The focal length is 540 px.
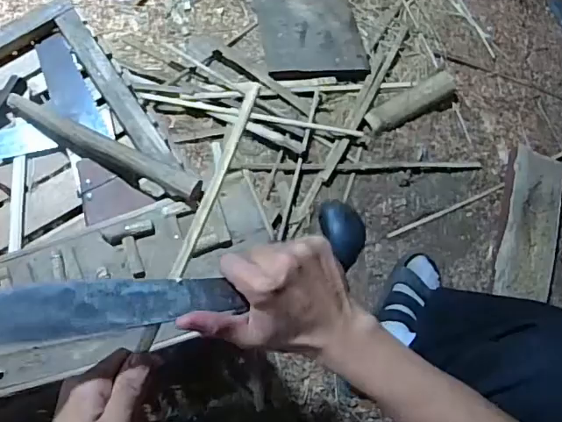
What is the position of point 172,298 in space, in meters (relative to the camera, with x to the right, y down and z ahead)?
(-0.076, 0.064, 0.383)

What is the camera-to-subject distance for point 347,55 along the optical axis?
1.034 meters

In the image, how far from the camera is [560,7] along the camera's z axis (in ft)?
4.166

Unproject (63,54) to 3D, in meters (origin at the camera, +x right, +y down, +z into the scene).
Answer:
(-0.254, -0.184, 0.581)

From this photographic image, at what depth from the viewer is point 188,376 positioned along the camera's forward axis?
852 millimetres

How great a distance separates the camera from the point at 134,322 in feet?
1.173

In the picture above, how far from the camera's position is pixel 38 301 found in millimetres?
333

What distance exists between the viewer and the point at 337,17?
42.12 inches

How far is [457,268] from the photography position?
38.89 inches

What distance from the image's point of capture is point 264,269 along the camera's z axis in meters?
0.394

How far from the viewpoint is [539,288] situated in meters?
0.942

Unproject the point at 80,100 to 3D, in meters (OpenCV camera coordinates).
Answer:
(-0.222, -0.121, 0.565)
